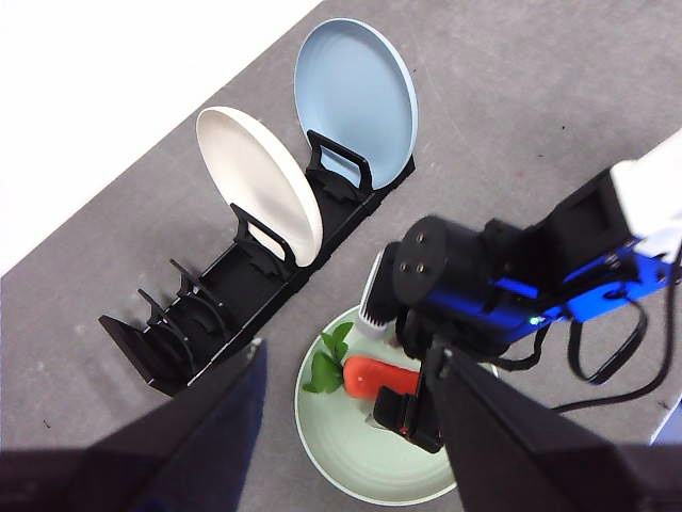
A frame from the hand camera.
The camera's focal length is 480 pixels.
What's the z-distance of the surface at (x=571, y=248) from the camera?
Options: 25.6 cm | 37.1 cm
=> 25.6 cm
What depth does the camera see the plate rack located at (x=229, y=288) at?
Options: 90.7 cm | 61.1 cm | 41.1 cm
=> 61.1 cm
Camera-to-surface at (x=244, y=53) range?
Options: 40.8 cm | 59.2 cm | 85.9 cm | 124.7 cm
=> 85.9 cm
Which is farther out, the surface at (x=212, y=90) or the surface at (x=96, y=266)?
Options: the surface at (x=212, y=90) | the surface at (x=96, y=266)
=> the surface at (x=212, y=90)
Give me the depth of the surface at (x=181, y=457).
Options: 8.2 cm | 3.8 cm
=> 8.2 cm
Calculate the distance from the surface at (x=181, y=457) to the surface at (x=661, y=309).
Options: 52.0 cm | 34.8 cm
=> 52.0 cm
